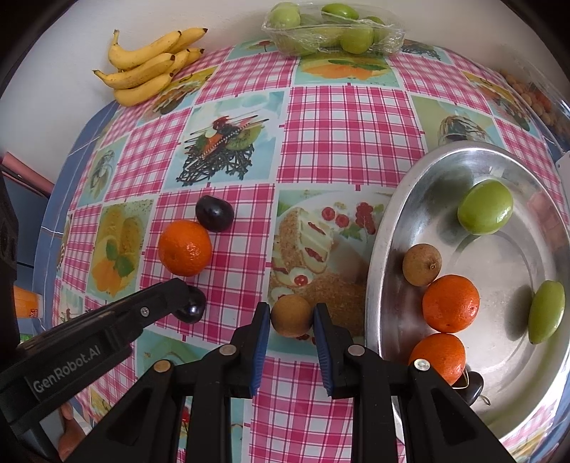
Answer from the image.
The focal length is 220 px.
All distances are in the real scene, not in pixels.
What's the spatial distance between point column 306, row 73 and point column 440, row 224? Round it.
It comes to 8 inches.
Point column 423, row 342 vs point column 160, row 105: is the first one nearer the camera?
Yes
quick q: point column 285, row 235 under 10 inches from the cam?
Yes
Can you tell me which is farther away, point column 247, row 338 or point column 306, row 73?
Point column 306, row 73, by depth.
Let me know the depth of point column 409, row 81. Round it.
The depth is 6 inches.
